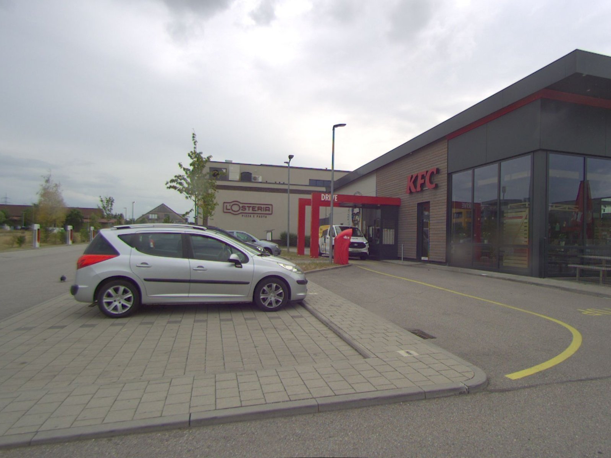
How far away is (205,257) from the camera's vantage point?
6.76 metres

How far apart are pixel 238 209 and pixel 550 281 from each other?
36.1m

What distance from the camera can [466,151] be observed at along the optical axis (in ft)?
50.4

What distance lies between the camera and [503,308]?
713cm

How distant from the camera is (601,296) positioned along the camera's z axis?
8431mm

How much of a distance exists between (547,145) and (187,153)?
14.2 m

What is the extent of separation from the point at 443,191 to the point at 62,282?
14.7 meters

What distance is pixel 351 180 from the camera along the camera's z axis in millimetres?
28866

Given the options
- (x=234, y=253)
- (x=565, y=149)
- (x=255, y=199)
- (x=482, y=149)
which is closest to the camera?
(x=234, y=253)

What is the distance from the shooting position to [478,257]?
72.7 ft

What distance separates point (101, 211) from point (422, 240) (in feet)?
141

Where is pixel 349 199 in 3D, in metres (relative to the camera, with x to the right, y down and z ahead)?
(2.41, -1.56, 20.45)

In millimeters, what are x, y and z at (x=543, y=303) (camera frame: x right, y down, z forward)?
(4977, 1506, 7568)

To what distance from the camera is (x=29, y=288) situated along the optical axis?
30.5ft

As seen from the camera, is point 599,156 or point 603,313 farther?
point 599,156

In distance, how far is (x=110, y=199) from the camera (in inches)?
1983

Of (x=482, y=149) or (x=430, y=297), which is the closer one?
(x=430, y=297)

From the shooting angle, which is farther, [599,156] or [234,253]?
[599,156]

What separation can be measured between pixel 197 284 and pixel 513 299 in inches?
260

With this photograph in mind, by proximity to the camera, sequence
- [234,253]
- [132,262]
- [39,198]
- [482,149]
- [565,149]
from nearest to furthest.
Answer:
1. [132,262]
2. [234,253]
3. [565,149]
4. [482,149]
5. [39,198]

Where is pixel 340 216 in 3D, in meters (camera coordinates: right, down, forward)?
(2.93, -1.02, 31.07)

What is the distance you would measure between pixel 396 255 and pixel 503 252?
23.4 feet

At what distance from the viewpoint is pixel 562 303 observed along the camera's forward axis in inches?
298
